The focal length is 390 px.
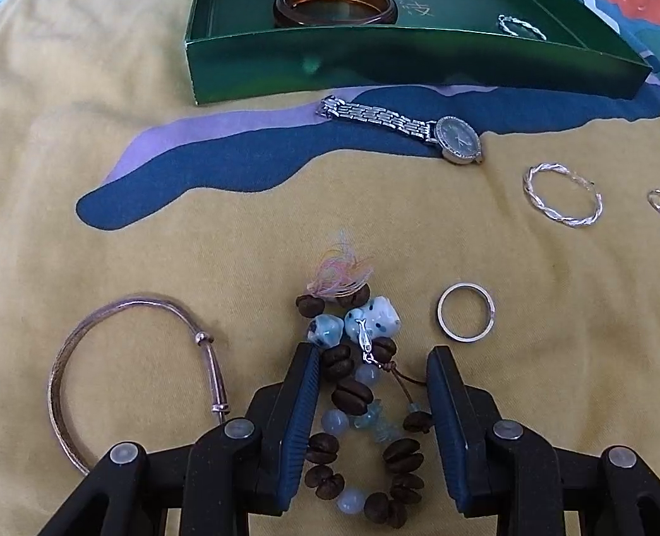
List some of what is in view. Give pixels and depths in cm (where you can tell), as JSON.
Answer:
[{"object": "green tray", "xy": [402, 73], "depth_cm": 17.3}, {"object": "amber bangle", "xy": [336, 7]}, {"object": "twisted silver ring", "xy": [522, 27]}, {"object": "yellow patterned cover", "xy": [17, 176]}, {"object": "plain ring", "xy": [465, 312]}, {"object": "twisted silver hoop", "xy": [561, 195]}]

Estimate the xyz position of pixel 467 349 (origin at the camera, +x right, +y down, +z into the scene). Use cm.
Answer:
(4.4, 2.7, 11.9)

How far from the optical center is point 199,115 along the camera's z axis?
159 mm

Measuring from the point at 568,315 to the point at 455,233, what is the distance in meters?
0.05

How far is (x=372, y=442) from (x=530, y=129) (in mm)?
167

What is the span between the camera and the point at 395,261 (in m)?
0.13

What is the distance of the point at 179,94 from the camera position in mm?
168

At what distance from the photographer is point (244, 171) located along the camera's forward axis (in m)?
0.14

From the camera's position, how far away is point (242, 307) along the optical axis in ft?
0.40

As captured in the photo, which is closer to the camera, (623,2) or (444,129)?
(444,129)

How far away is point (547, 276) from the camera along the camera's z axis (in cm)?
13.1

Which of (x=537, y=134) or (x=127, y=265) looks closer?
(x=127, y=265)

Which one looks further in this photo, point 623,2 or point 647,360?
point 623,2

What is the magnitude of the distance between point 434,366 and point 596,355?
68 millimetres

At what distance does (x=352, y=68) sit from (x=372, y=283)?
0.11 meters

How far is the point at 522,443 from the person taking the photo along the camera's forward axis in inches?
2.67

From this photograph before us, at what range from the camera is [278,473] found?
0.07m

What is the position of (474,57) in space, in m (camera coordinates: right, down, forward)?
(0.071, -0.108, 0.168)
